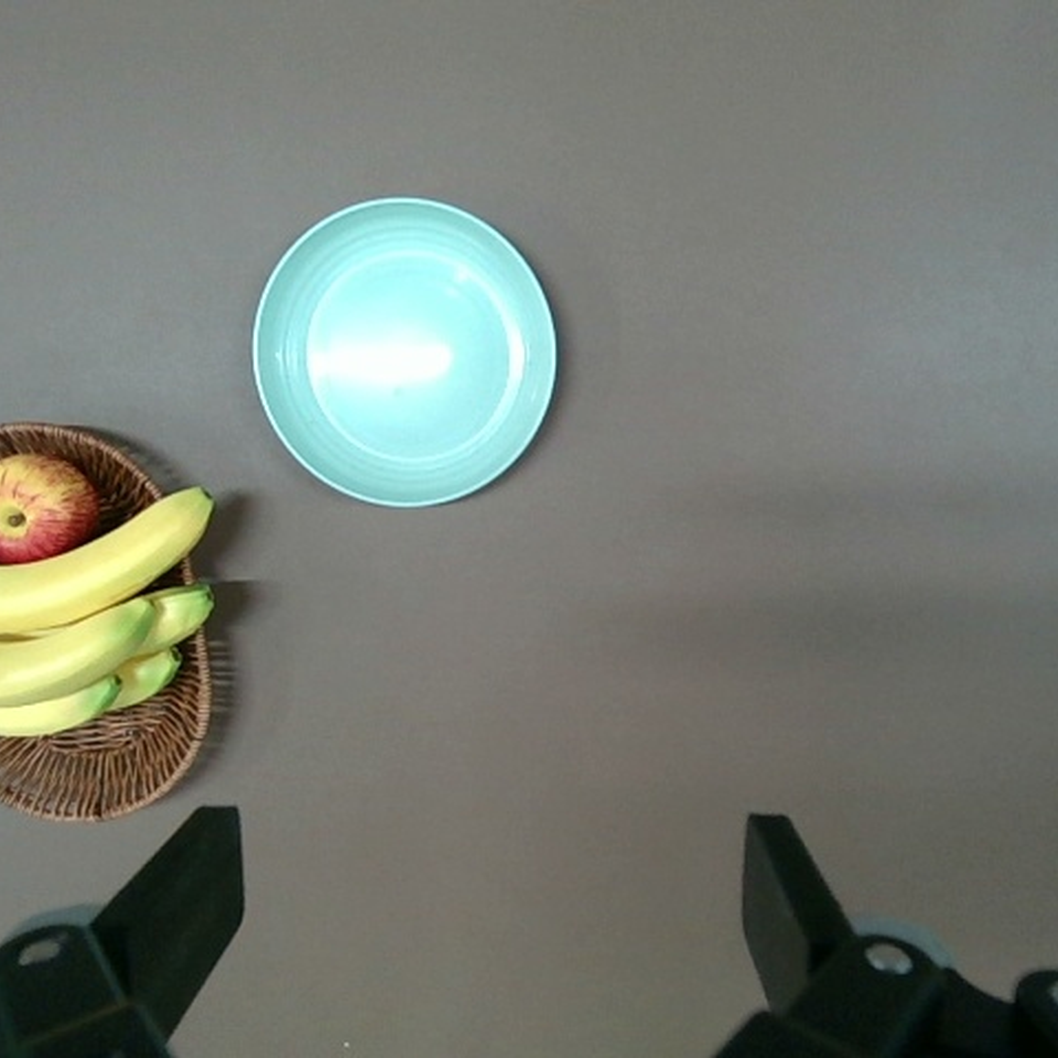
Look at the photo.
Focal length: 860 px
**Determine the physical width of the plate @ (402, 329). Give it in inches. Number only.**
7.8

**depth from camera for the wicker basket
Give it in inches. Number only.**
24.1

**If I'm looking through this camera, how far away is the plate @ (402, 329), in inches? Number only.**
22.5

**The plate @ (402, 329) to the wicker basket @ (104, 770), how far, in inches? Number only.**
15.0

